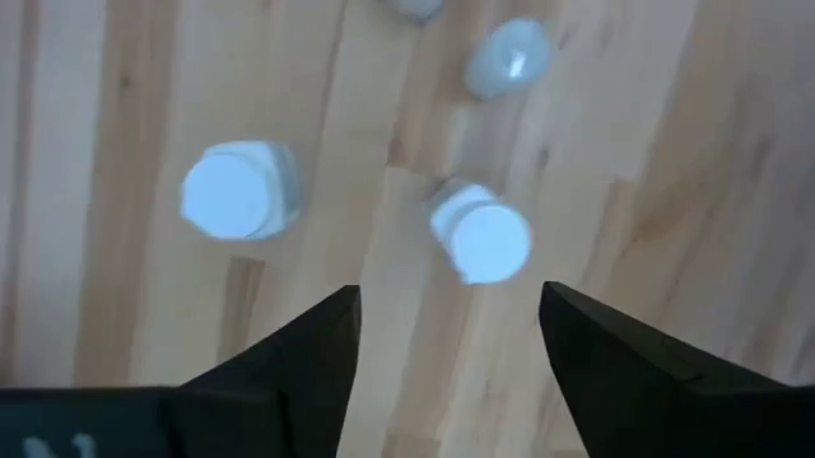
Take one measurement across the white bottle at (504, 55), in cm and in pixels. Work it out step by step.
True size: about 3.2 cm
Endpoints: (493, 32), (520, 86)
Apparent size = sqrt((520 - 493)^2 + (86 - 32)^2) = 60 px
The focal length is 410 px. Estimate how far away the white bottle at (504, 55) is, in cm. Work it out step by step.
Distance from the camera = focal length * true size / apparent size = 410 * 3.2 / 60 = 21.9 cm
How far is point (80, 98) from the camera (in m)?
0.24
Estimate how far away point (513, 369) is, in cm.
31.4
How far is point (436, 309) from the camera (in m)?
0.30
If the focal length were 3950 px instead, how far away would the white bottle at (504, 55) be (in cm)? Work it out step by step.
Distance from the camera = focal length * true size / apparent size = 3950 * 3.2 / 60 = 210.7 cm
